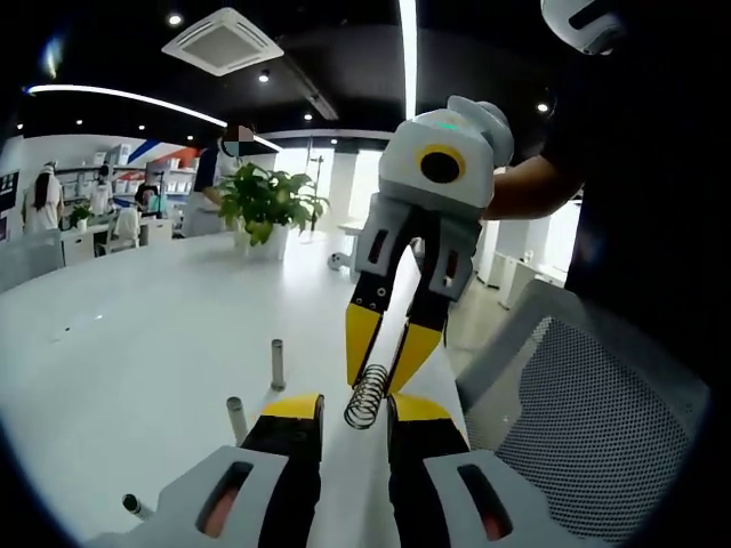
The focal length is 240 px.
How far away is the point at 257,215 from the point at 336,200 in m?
4.273

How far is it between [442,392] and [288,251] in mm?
849

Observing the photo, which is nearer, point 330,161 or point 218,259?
point 218,259

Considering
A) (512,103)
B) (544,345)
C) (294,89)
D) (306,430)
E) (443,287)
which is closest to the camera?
(306,430)

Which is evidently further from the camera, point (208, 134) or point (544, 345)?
point (208, 134)

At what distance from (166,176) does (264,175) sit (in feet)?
12.201

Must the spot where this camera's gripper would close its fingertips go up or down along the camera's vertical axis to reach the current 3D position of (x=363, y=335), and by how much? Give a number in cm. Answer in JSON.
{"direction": "up", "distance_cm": 2.9}

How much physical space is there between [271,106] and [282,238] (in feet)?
14.035

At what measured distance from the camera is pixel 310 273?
688mm

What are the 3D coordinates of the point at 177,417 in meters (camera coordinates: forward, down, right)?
(0.150, 0.124, -0.168)

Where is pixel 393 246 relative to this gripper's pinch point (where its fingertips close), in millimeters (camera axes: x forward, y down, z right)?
(39, -83, 19)

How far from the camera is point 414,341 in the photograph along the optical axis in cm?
13.3

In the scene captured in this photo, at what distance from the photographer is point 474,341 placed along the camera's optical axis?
215.5cm

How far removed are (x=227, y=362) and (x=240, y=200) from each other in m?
0.581

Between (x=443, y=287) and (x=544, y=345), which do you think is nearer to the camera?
(x=443, y=287)

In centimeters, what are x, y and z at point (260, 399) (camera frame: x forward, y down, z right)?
(20.9, 11.7, -9.9)

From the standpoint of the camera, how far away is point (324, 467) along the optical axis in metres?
0.148

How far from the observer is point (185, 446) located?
0.125 meters

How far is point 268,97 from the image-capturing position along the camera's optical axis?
3.018 meters

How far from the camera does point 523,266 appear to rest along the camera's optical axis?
286.2 cm

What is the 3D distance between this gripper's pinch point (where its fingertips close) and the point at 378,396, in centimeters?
1.2

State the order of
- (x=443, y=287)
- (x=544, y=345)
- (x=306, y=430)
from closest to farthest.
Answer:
(x=306, y=430) → (x=443, y=287) → (x=544, y=345)

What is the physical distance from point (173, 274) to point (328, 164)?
4.745 metres

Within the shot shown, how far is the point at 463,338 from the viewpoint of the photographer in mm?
2220

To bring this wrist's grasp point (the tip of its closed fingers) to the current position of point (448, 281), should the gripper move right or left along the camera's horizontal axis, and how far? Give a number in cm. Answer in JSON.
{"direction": "right", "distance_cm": 5.3}

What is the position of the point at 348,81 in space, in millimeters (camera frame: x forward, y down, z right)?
(2656, -3003, -153)

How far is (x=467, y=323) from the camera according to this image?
259.0cm
